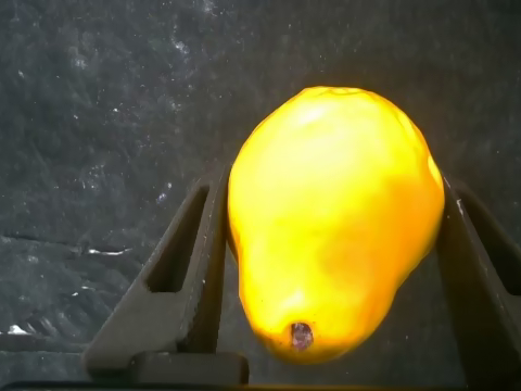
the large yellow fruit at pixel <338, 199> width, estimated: 5.9 cm.
